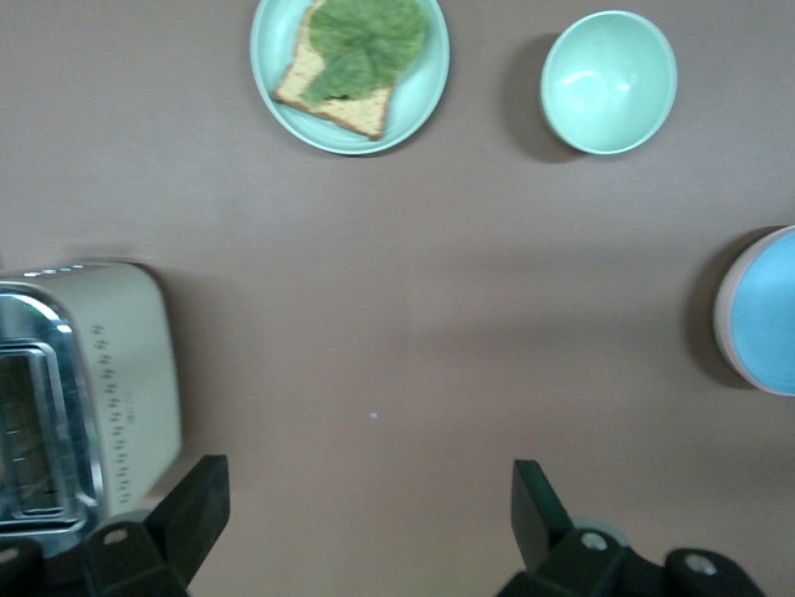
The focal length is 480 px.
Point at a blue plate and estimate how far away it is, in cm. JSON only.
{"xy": [754, 305], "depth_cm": 55.3}
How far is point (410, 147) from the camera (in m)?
0.53
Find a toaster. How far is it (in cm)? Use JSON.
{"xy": [90, 398], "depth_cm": 38.8}
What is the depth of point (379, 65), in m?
0.48
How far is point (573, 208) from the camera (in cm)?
54.6
